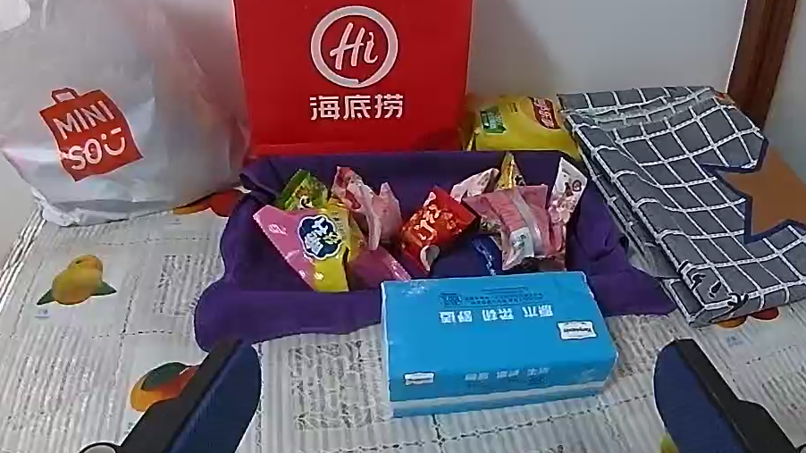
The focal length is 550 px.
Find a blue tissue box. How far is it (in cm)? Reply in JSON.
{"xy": [469, 342], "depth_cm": 35.0}
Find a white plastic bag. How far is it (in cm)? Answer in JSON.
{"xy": [88, 88], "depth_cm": 40.8}
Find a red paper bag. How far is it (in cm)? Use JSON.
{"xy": [350, 12], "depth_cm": 48.9}
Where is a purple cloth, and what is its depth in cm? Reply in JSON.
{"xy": [261, 298], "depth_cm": 39.6}
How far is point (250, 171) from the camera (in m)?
0.53
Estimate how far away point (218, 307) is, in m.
0.39
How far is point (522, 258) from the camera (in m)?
0.45
